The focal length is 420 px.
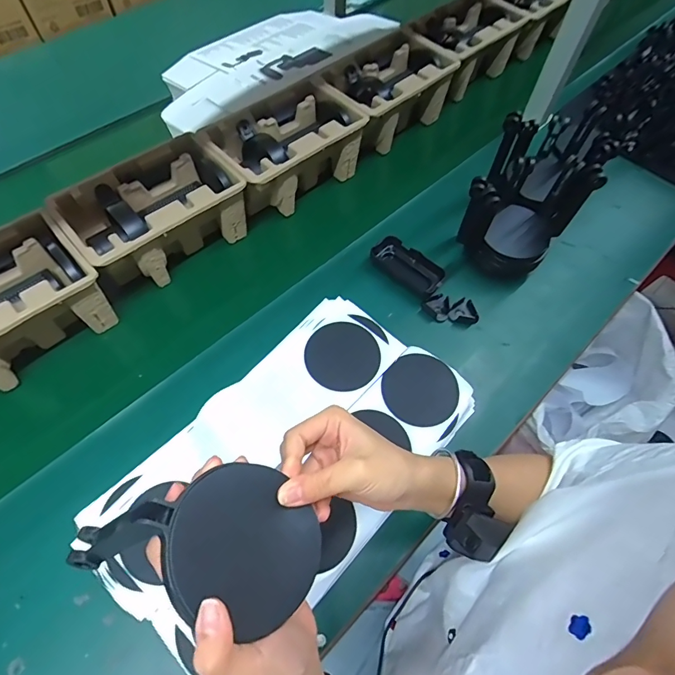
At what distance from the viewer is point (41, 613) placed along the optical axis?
0.41 meters

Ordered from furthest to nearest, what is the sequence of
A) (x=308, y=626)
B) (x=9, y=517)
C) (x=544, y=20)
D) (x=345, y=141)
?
1. (x=544, y=20)
2. (x=345, y=141)
3. (x=9, y=517)
4. (x=308, y=626)

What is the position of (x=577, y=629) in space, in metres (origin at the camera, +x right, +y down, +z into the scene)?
(0.138, 0.168, 0.242)

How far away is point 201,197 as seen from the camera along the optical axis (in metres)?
0.56

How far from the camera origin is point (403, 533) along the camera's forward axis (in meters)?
0.46

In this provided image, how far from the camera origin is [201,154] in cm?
61.0

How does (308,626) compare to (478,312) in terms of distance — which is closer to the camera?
(308,626)

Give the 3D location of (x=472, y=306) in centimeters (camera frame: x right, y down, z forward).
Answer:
(18.9, -4.3, 59.0)

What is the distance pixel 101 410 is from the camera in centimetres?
63.6

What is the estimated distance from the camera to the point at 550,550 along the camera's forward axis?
281 mm

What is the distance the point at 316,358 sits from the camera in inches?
20.63

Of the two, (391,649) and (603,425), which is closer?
(391,649)

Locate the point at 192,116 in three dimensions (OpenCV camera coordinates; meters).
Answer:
(-0.239, -0.364, 0.693)

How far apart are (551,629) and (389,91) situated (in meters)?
0.72

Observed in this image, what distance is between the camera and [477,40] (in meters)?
0.78

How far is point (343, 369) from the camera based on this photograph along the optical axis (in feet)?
1.72

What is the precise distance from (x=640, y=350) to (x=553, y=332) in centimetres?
42.5

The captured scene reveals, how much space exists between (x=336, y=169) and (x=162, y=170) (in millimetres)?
278

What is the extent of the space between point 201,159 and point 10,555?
0.53m

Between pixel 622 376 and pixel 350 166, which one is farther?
pixel 622 376

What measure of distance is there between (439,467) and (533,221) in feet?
1.45

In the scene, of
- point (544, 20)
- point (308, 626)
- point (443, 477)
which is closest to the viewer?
point (308, 626)

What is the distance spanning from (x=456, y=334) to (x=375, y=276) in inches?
5.70
